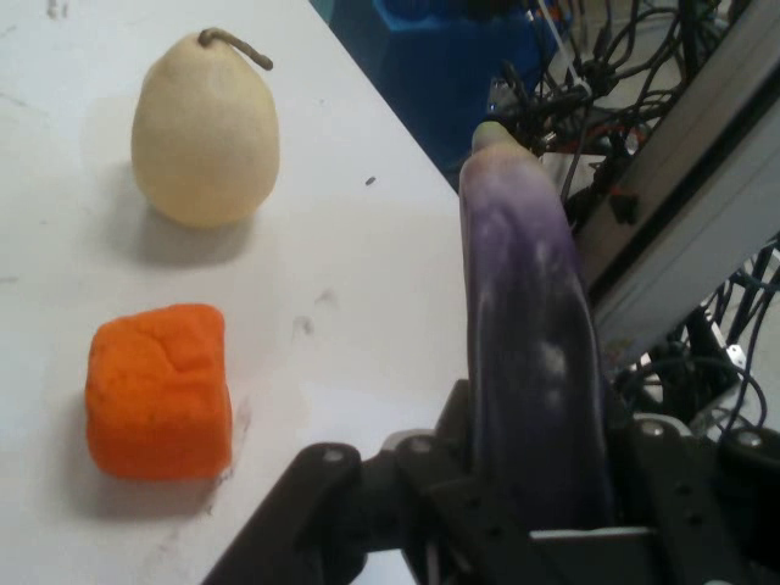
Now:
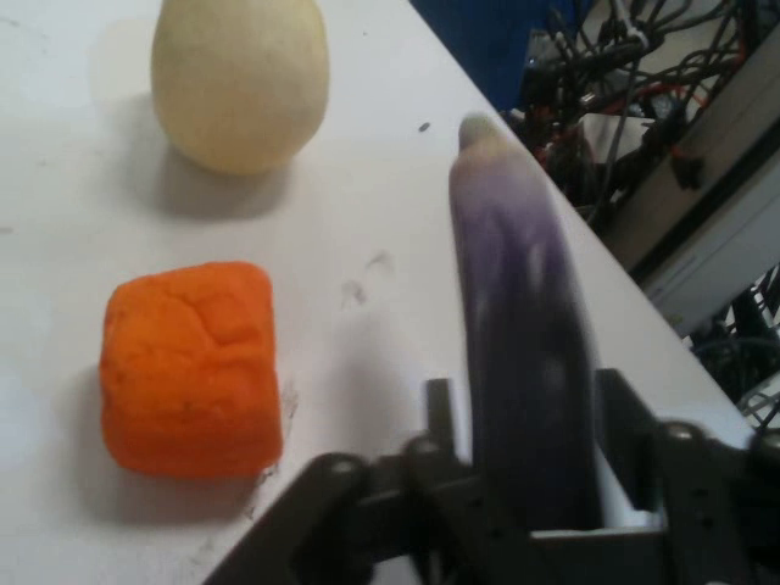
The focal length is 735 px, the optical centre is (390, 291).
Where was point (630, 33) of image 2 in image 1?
[576, 83]
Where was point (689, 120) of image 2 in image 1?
[629, 158]
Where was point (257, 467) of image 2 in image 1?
[213, 471]
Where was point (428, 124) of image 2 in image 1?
[374, 178]
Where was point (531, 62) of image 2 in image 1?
[492, 108]
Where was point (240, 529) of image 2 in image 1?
[200, 522]
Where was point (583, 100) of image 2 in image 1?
[545, 139]
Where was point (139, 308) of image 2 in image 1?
[115, 344]
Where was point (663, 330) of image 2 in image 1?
hidden
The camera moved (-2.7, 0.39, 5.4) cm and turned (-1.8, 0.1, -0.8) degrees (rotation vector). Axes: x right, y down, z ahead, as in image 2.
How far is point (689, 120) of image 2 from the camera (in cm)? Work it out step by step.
In image 1: (629, 158)
Lens distortion: small
Corrected for the turn = (629, 158) rotated by (1.8, -0.1, 0.8) degrees = (631, 137)
Shift in x = 631 − 689 = -58 px
Pixels from centre = 631 − 390 = 241 px
Depth = (focal length × move right − pixels from centre × move ahead) / shift = (735 × (-2.7) − 241 × 5.4) / (-58) = (-1984.5 − 1301.4) / (-58) = -3285.9 / (-58) = 56.7 cm
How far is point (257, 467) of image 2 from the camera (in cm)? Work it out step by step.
In image 1: (213, 471)
Lens distortion: small
Corrected for the turn = (213, 471) rotated by (1.8, -0.1, 0.8) degrees = (211, 444)
Shift in x = 211 − 257 = -46 px
Pixels from centre = 211 − 390 = -179 px
Depth = (focal length × move right − pixels from centre × move ahead) / shift = (735 × (-2.7) − (-179) × 5.4) / (-46) = (-1984.5 − (-966.6)) / (-46) = -1017.9 / (-46) = 22.1 cm
